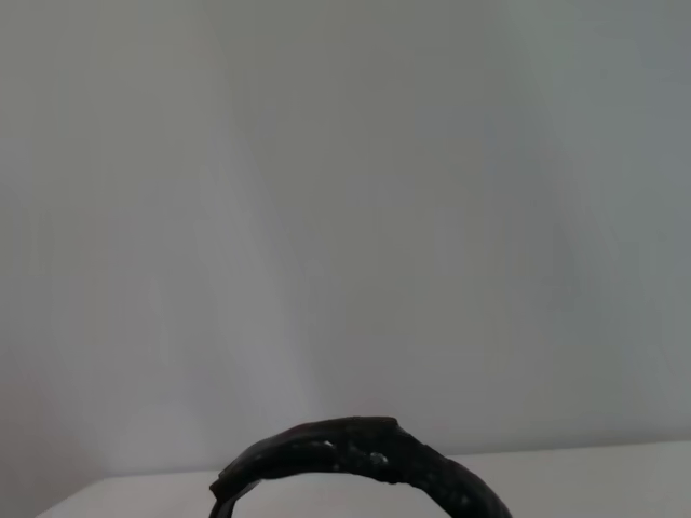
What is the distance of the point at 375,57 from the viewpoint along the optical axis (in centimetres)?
47.9

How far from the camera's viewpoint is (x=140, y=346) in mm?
710

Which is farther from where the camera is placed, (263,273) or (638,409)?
(263,273)

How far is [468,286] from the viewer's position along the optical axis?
498 millimetres

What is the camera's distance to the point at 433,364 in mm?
534

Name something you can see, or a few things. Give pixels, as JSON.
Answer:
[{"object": "handle", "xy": [363, 464]}]

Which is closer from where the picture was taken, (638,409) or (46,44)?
(638,409)

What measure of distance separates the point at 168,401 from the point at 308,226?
29.2 centimetres

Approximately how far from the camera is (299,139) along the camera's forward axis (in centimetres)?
53.2

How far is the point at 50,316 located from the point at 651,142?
2.196 feet

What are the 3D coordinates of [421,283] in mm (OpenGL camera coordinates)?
(54, -18, -516)

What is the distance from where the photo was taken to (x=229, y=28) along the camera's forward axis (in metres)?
0.532

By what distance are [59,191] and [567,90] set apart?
0.528 m

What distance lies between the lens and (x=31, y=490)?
0.933 meters

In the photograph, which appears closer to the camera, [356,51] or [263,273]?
[356,51]

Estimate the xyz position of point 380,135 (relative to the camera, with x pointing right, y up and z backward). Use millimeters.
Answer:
(21, 95, -495)

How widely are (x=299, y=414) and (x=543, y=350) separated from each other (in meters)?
0.250

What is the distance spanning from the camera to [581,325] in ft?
1.526
